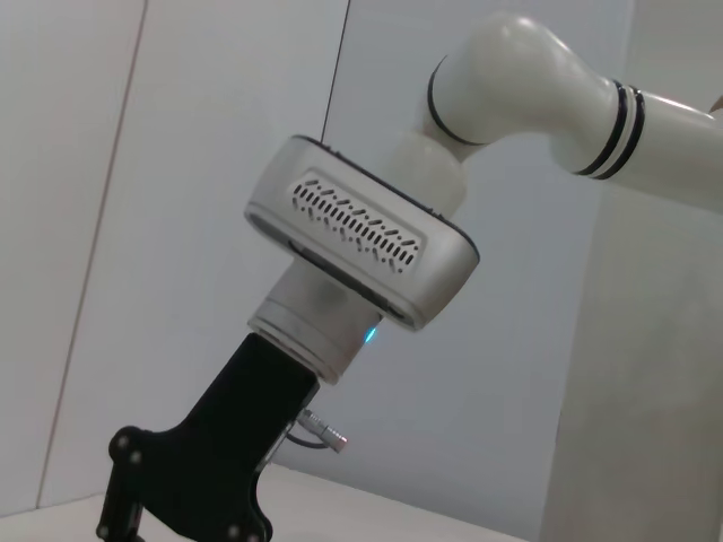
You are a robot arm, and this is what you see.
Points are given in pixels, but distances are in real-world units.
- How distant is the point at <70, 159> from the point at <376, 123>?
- Roughly 0.510 m
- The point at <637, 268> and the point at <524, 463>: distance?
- Roughly 0.763 m
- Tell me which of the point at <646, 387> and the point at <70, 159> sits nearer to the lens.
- The point at <70, 159>
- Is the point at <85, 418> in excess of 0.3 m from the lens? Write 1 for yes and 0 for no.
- 1
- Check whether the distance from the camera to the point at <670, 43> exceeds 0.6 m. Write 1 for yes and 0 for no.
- 1
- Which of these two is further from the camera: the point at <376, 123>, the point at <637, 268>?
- The point at <637, 268>
